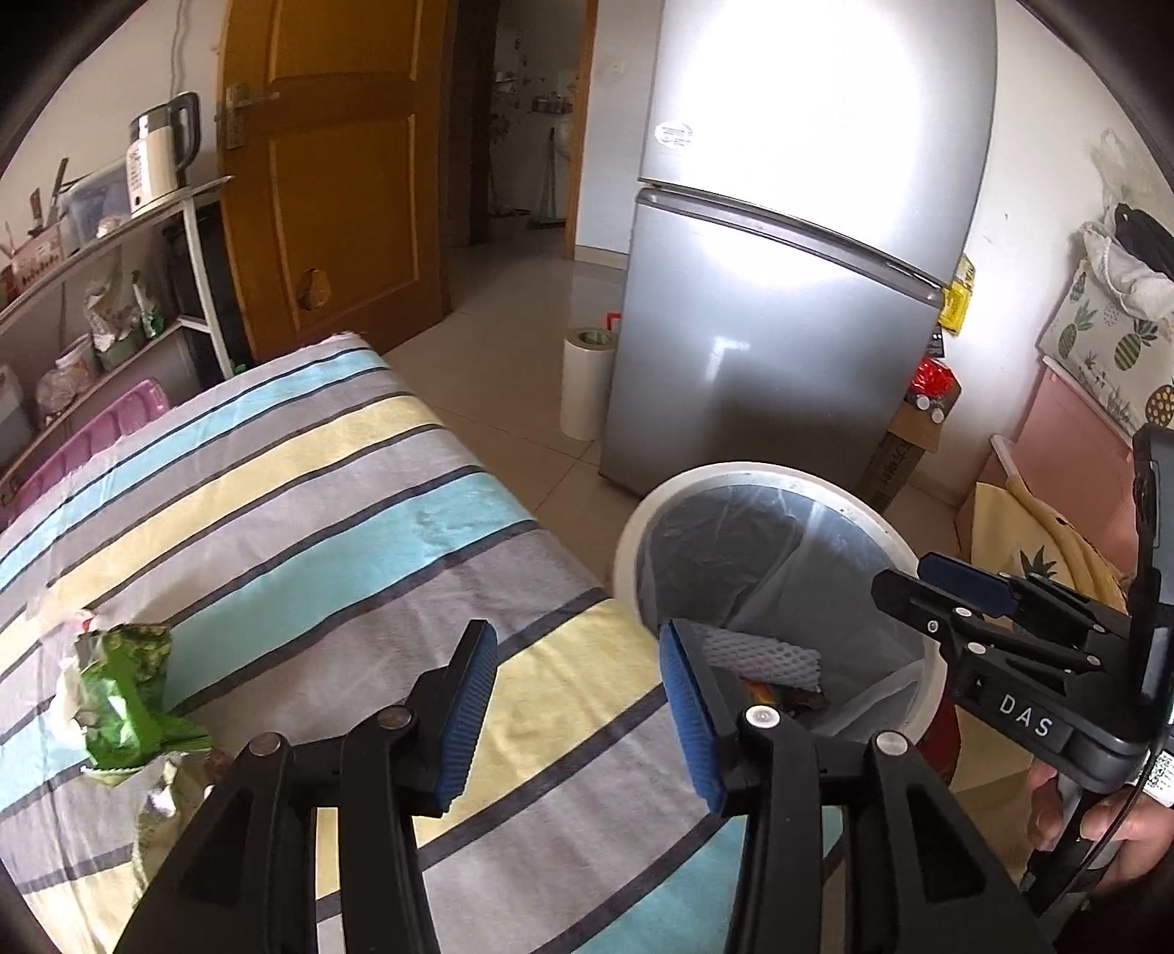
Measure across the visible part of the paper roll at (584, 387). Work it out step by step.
True size ≈ 27.5 cm
Opposite edges: (577, 440), (592, 328)
Size in the image = √((592 − 577)² + (440 − 328)²) = 113 px
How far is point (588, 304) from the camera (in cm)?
179.2
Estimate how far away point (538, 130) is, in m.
2.539
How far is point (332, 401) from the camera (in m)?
0.286
